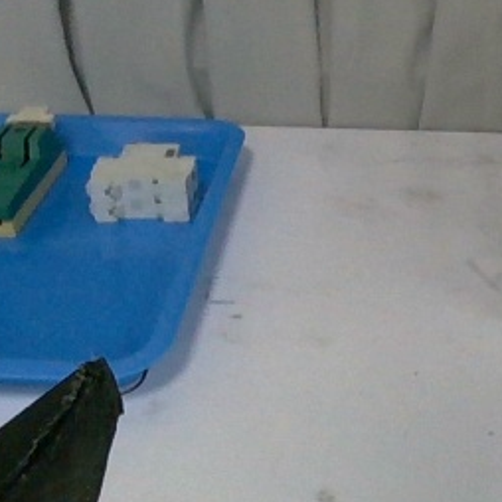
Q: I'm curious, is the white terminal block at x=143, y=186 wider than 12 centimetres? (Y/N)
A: N
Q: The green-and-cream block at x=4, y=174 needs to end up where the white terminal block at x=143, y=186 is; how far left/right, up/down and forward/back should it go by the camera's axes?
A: 11.4 centimetres to the right; 1.0 centimetres down; 1.5 centimetres back
